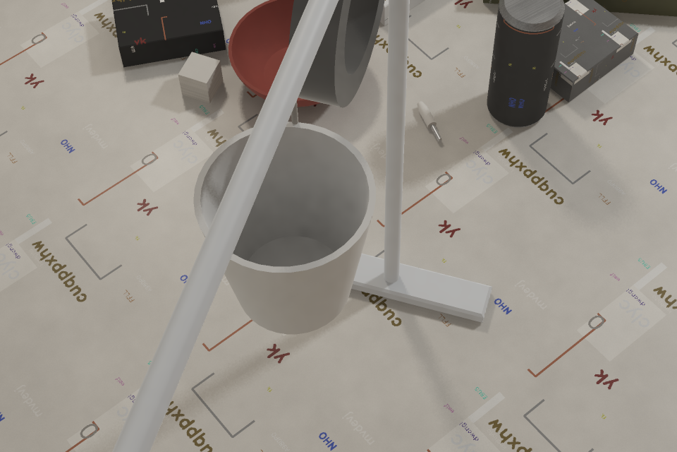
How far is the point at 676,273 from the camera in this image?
1036 mm

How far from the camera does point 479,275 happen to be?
103.9cm

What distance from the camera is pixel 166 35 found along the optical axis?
115.0 cm

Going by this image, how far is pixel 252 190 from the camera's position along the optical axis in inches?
20.19

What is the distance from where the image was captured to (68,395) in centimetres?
98.8

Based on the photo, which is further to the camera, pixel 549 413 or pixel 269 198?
pixel 549 413

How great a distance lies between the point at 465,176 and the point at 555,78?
0.13 metres

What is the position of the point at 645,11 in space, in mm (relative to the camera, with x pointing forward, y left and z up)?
(1186, -287, 200)

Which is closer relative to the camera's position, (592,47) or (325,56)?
(325,56)

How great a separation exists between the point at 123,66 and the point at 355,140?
0.23 m

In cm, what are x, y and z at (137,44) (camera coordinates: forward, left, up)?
(114.6, 18.1, 16.4)

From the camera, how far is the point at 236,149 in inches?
22.61

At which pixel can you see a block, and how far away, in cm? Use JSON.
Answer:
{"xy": [200, 77], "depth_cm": 112.3}

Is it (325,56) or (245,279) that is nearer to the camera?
(245,279)

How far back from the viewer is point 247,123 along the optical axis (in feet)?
3.71

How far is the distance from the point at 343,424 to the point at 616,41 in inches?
17.02

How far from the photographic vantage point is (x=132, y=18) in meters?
1.16

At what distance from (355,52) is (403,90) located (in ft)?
0.43

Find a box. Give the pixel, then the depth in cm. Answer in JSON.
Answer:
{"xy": [589, 47], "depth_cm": 113.1}
